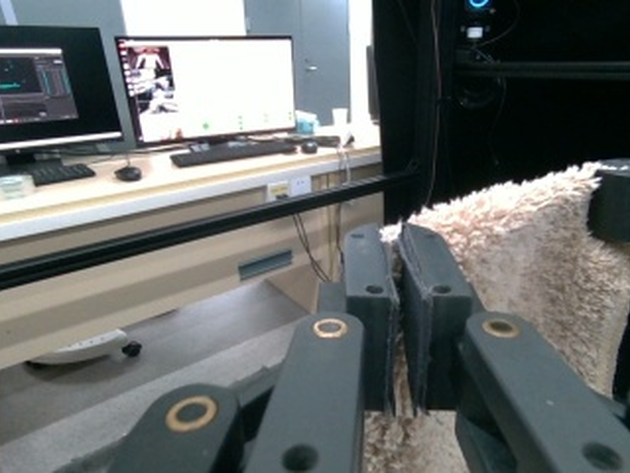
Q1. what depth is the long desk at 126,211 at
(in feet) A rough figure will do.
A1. About 4ft.

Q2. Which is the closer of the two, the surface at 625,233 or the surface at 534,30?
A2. The nearer one is the surface at 625,233.

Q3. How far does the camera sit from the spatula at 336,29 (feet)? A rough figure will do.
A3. I don't see the spatula anywhere in the frame.

